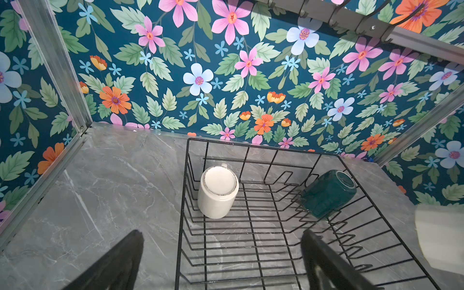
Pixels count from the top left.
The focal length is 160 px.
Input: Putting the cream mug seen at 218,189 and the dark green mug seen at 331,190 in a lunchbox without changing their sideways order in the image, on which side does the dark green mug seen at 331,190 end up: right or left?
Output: Right
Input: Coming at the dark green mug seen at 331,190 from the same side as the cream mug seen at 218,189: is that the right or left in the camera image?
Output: Left
